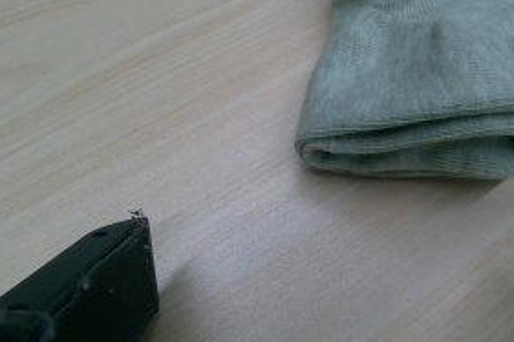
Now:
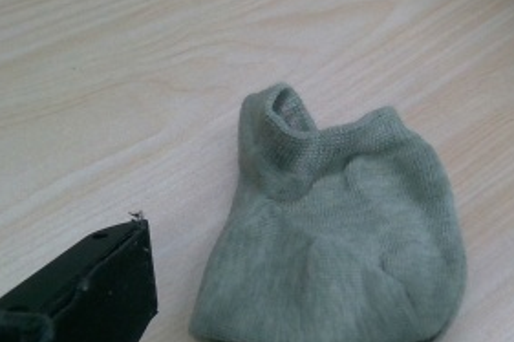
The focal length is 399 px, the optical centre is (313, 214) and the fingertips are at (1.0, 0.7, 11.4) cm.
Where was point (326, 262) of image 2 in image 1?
[463, 28]
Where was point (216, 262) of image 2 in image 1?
[322, 73]
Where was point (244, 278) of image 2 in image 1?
[357, 81]
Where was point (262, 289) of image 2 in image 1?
[382, 82]
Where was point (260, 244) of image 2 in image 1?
[370, 53]
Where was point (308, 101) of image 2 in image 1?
out of view
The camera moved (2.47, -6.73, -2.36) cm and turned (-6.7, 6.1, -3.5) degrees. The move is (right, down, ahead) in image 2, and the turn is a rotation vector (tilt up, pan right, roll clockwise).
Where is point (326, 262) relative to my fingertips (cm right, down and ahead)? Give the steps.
In image 1: (463, 28)
Lens distortion: small
Without the rotation = (463, 28) rotated by (6.7, -6.1, 3.5) degrees = (436, -15)
Shift in y = -15 - 262 = -277 px
Pixels from centre = -15 - 214 = -229 px
Depth = (focal length × move down - pixels from centre × move ahead) / shift = (399 × (-6.73) - (-229) × (-2.36)) / (-277) = (-2685.27 - 540.44) / (-277) = -3225.71 / (-277) = 11.6 cm
Right of the camera = (x - centre x) × depth / focal length = (326 - 313) × 11.6 / 399 = 0.4 cm
Down from the camera = (y - centre y) × depth / focal length = (262 - 214) × 11.6 / 399 = 1.4 cm
Offset = (right, down, depth) - fingertips = (0.4, 1.4, 11.6) - (1.0, 0.7, 11.4) = (-0.6, 0.7, 0.2) cm
Is that point where the fingertips would close? yes
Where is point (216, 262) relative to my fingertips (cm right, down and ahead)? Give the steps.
In image 1: (322, 73)
Lens distortion: small
Without the rotation = (322, 73) rotated by (6.7, -6.1, 3.5) degrees = (289, 17)
Shift in y = 17 - 262 = -245 px
Pixels from centre = 17 - 214 = -197 px
Depth = (focal length × move down - pixels from centre × move ahead) / shift = (399 × (-6.73) - (-197) × (-2.36)) / (-245) = (-2685.27 - 464.92) / (-245) = -3150.19 / (-245) = 12.9 cm
Right of the camera = (x - centre x) × depth / focal length = (216 - 313) × 12.9 / 399 = -3.1 cm
Down from the camera = (y - centre y) × depth / focal length = (262 - 214) × 12.9 / 399 = 1.6 cm
Offset = (right, down, depth) - fingertips = (-3.1, 1.6, 12.9) - (1.0, 0.7, 11.4) = (-4.1, 0.9, 1.5) cm
Is that point where the fingertips would close? maybe
